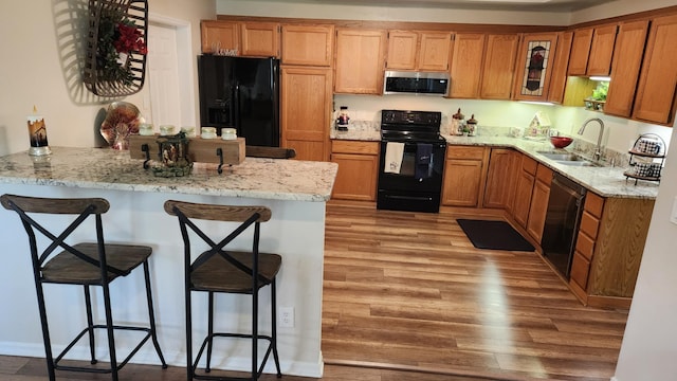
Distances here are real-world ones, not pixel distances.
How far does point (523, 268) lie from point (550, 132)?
2.19 m

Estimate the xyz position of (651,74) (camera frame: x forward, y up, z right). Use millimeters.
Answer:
(3186, 838, 2261)

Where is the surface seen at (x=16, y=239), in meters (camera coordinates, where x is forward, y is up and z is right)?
(2.31, -0.26, -1.69)

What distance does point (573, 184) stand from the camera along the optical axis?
354cm

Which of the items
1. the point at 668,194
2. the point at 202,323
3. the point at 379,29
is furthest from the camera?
the point at 379,29

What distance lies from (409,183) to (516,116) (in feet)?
5.49

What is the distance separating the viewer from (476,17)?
5.23 metres

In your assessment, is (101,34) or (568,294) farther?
(568,294)

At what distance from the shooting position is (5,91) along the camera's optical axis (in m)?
2.31

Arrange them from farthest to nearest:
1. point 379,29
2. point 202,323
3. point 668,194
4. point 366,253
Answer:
point 379,29 → point 366,253 → point 202,323 → point 668,194

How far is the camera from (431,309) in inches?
124

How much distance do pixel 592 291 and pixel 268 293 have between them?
97.0 inches

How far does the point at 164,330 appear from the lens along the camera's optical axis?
2.43 meters

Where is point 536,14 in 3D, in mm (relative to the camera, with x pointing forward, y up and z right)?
(5195, 2078, 2340)

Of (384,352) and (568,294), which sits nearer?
(384,352)

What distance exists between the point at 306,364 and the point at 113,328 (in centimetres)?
101

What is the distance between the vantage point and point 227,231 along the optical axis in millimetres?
2229

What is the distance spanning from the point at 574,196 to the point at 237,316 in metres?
2.75

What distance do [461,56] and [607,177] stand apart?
224 centimetres

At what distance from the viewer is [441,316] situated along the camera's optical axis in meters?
3.07

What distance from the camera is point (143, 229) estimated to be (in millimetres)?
2279

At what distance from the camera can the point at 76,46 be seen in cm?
271

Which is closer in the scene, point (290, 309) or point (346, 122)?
point (290, 309)
